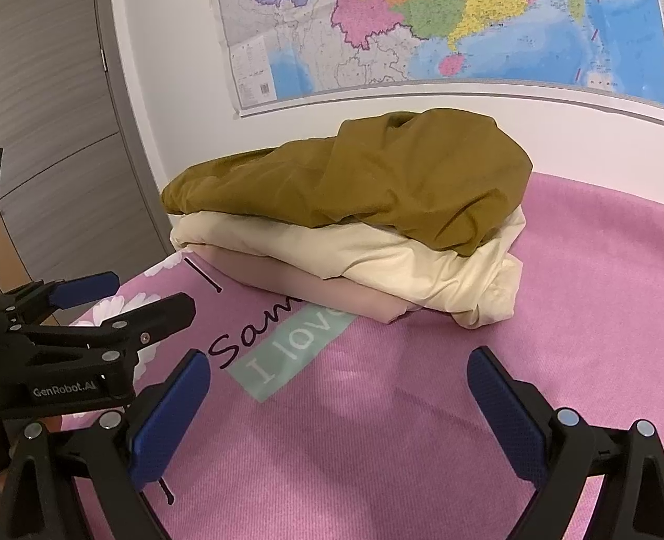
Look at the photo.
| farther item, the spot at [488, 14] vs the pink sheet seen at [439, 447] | the spot at [488, 14] |
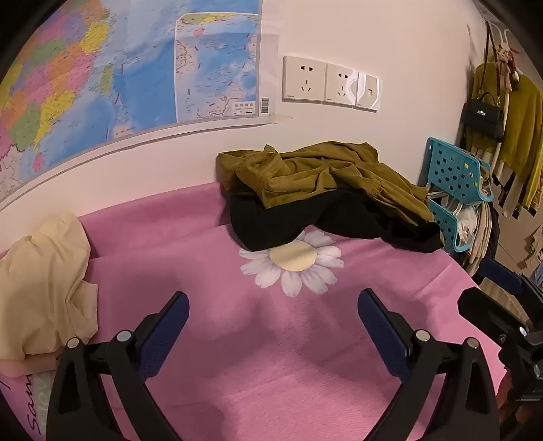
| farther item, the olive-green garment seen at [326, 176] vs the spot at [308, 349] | the olive-green garment seen at [326, 176] |
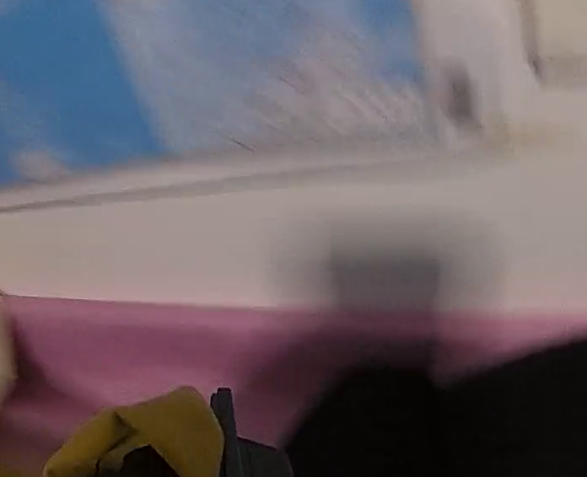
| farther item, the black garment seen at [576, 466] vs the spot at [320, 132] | the spot at [320, 132] |
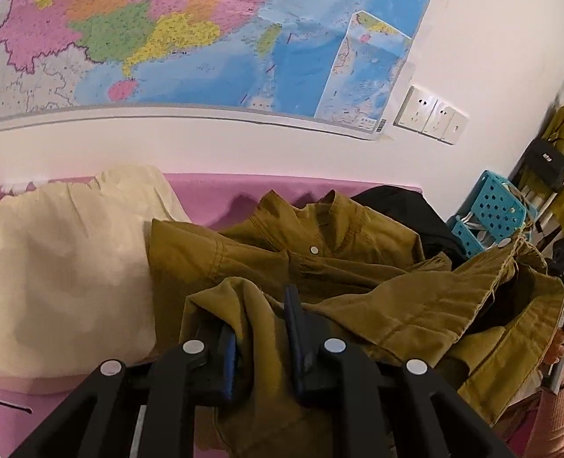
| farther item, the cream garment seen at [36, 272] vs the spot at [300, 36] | the spot at [300, 36] |
